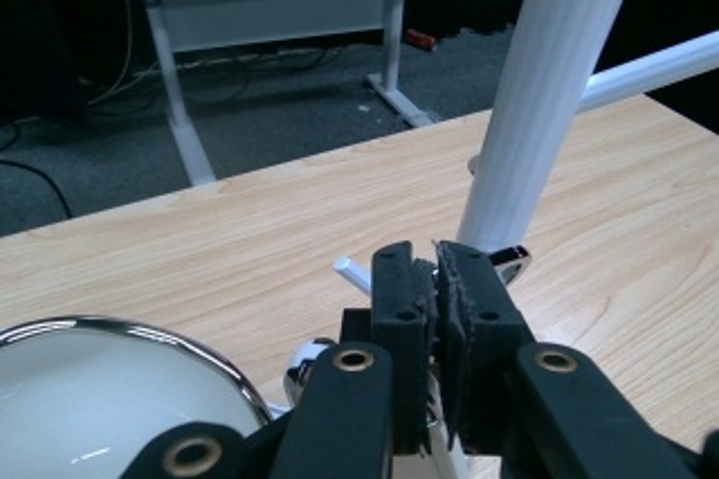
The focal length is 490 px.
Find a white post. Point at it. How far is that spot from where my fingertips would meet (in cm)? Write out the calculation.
Where the fingertips would meet: pixel (422, 284), depth ~ 11.2 cm
White post: pixel (567, 14), depth ~ 10.0 cm
Forward = object depth - fingertip depth = 10.0 - 11.2 = -1.2 cm
Right of the fingertips ~ 2.9 cm
Down from the fingertips ~ -5.7 cm
Total distance = sqrt(forward**2 + right**2 + down**2) = sqrt((-1.2)**2 + 2.9**2 + (-5.7)**2) = 6.5 cm
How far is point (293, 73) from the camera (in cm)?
186.6
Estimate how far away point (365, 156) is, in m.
0.422
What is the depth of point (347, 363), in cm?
7.2
